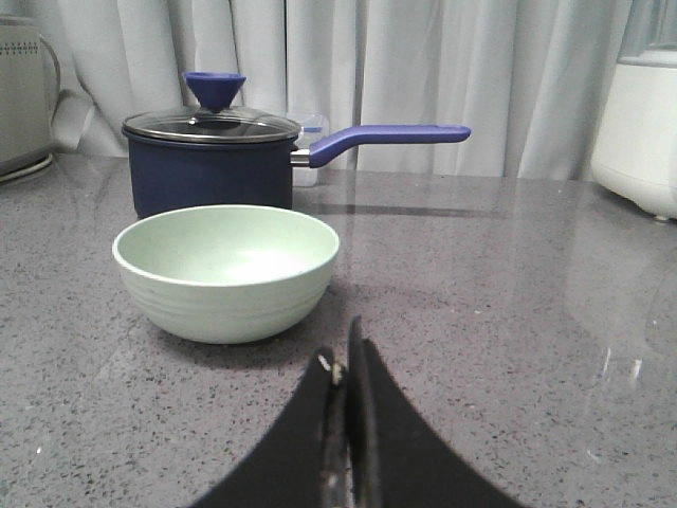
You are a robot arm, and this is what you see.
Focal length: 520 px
The axial distance from the jaws to the green bowl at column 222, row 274 is 24 cm.
With the gripper as reference, the green bowl sits to the left.
